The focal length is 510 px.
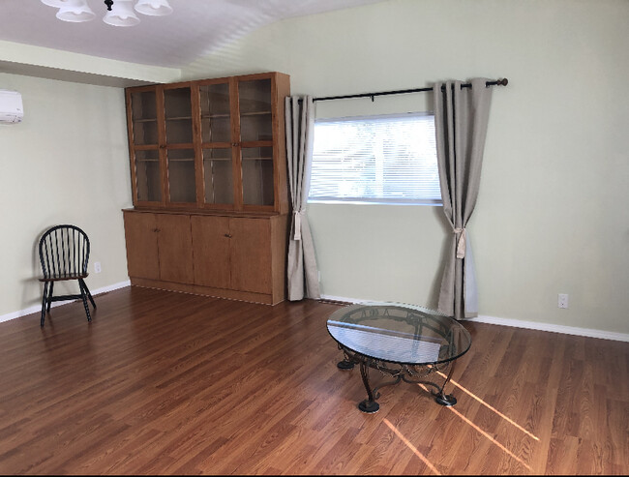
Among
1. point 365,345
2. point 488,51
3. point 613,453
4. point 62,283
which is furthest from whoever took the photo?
point 62,283

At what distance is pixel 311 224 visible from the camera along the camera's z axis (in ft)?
16.1

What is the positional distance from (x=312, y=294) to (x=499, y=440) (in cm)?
262

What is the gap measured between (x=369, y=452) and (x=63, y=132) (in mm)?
4186

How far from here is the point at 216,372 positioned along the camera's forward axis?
332cm

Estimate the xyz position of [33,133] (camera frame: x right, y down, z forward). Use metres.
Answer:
(-2.55, -0.96, 4.64)

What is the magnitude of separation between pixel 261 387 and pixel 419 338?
38.9 inches

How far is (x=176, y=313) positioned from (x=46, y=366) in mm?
1295

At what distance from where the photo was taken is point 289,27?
15.5 feet

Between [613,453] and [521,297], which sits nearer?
[613,453]

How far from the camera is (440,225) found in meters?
4.30

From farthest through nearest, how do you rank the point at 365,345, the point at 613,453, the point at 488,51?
the point at 488,51 > the point at 365,345 > the point at 613,453

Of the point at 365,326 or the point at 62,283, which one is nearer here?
the point at 365,326

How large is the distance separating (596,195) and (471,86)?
48.2 inches

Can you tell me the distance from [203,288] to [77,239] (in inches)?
51.7

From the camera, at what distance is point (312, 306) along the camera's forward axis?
473 cm

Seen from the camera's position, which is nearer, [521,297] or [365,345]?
[365,345]

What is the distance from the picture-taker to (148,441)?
2506mm

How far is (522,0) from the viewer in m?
3.77

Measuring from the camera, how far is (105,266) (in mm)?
5406

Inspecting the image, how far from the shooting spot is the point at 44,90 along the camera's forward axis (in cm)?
471

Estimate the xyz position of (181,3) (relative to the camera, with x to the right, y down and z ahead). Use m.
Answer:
(-1.03, -1.82, 3.96)

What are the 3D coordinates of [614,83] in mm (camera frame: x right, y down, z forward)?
(2088, -1079, 3570)
